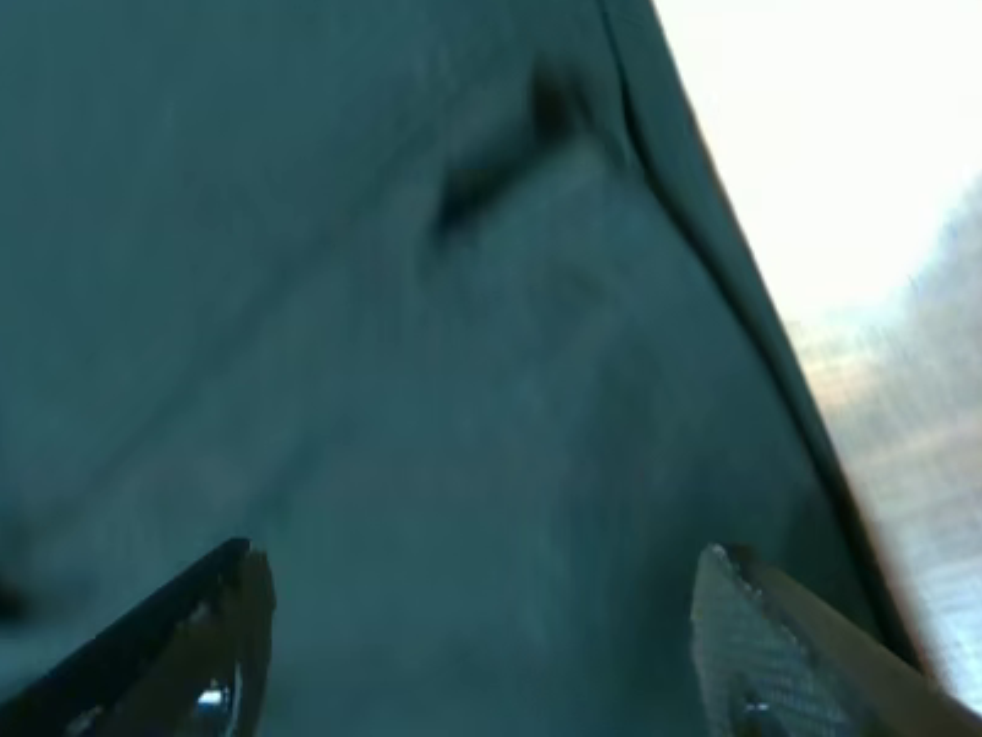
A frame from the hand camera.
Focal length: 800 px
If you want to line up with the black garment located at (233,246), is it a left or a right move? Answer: left
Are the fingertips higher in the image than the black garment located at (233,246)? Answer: no
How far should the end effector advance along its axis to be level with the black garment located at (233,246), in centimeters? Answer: 13.0
